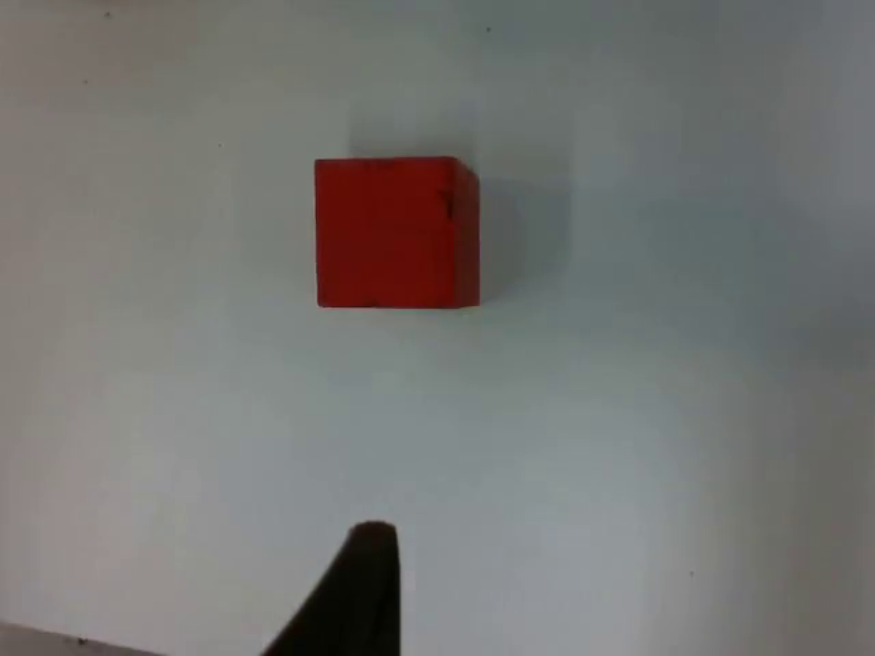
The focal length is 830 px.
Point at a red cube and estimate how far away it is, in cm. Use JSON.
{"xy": [397, 228], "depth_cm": 27.2}
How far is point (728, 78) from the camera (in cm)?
29.7
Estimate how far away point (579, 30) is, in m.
0.307
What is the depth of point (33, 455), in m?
0.364
